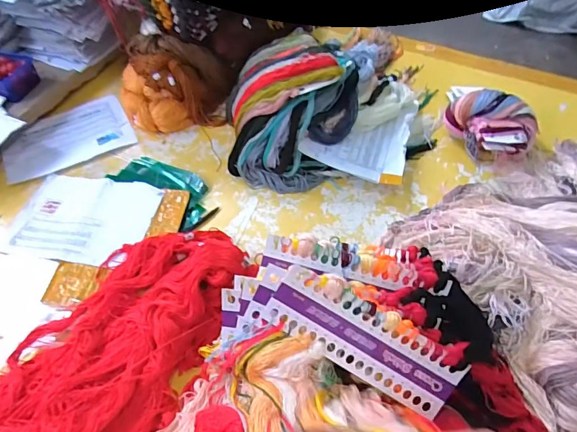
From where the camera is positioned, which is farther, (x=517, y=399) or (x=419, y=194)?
(x=419, y=194)

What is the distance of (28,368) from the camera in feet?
1.952

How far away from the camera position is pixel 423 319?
19.05 inches

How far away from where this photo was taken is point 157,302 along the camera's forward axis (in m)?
0.589

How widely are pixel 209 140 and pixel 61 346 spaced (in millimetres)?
519

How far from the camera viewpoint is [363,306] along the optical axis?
0.475 m

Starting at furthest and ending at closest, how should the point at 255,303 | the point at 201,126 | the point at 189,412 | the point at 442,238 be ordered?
the point at 201,126 > the point at 442,238 > the point at 189,412 > the point at 255,303

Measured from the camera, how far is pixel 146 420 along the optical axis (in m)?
0.547

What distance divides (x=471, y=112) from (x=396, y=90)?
0.158 metres

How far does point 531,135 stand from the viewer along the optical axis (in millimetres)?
811

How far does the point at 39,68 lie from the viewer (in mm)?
1020

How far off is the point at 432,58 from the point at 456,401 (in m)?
0.873

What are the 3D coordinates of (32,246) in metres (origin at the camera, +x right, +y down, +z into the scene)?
(-0.491, 0.058, 0.754)

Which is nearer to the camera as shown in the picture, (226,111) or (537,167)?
(537,167)

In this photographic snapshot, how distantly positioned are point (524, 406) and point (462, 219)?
29.1cm

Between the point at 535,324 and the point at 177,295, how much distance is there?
528 millimetres

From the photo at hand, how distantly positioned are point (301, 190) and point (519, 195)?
0.416 m

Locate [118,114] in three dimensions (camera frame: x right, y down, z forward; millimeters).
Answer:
(-431, -259, 1005)

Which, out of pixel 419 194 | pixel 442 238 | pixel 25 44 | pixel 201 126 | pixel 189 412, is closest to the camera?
pixel 189 412

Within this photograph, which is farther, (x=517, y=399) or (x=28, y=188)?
(x=28, y=188)

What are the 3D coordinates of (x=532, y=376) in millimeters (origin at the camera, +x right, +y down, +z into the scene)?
(340, 224, 567)

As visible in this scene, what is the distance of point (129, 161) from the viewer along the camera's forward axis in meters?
0.893

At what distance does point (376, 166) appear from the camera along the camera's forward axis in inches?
31.29
